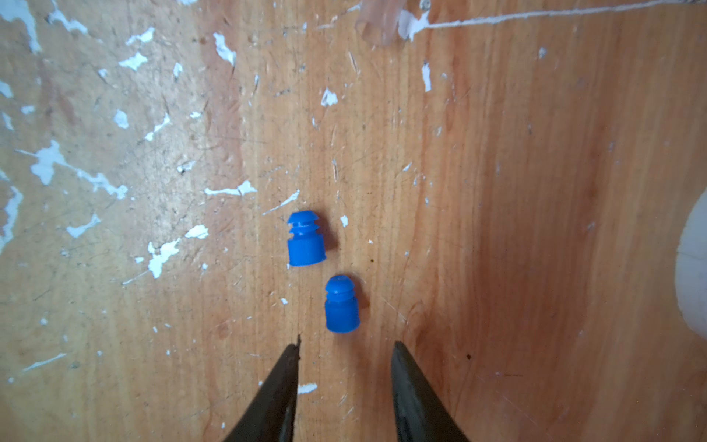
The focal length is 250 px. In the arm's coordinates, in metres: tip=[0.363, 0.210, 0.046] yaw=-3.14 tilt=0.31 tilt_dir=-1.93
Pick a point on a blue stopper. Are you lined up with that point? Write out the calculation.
Blue stopper: at (342, 304)
Going straight down, the gripper lands at: (343, 327)
Error right in the image: about -0.001 m
Error up in the image: about 0.009 m
Image right, in the arm's axes = (cos(yaw), sin(yaw)) = (cos(-3.14), sin(-3.14)) = (-1.000, -0.002)
Image up, in the arm's axes = (-sin(yaw), cos(yaw)) = (0.002, -1.000)
Move = error right * image right + error up * image up = -0.001 * (-1.000, -0.002) + 0.009 * (0.002, -1.000) = (0.001, -0.009) m
Target = tip + move = (0.363, 0.210) + (0.001, -0.009) = (0.364, 0.201) m
Length of the move = sqrt(0.001^2 + (-0.009)^2) = 0.009 m
Lined up (within 0.02 m)? 0.009 < 0.02, so yes
